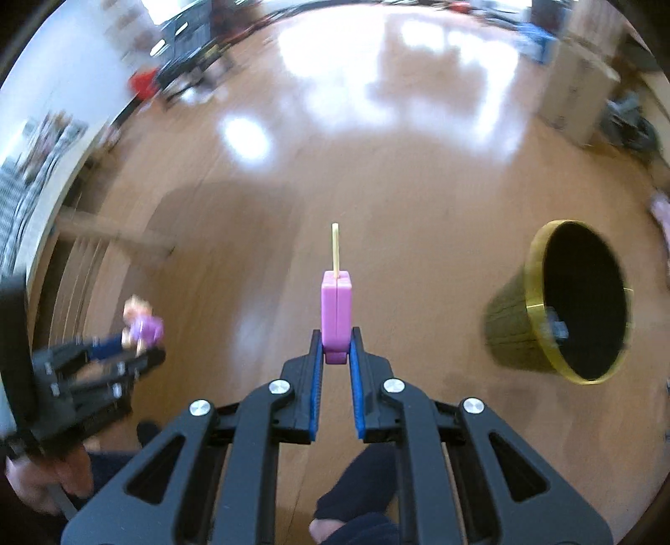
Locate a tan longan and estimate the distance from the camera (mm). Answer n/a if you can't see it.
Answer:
n/a
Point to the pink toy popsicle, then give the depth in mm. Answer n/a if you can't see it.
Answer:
336,312, 109 millimetres
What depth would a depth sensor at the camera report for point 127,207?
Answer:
850 millimetres
